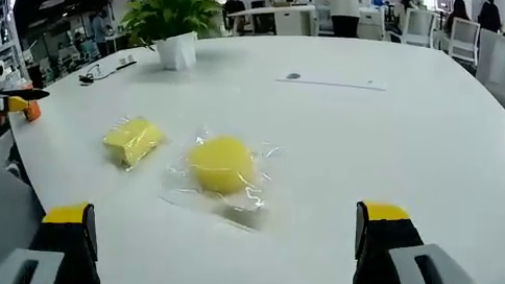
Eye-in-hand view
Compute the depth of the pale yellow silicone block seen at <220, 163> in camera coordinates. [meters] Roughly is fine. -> about 0.27 m
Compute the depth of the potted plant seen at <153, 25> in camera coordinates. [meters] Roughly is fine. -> about 0.71 m
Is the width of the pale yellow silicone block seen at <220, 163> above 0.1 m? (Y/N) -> N
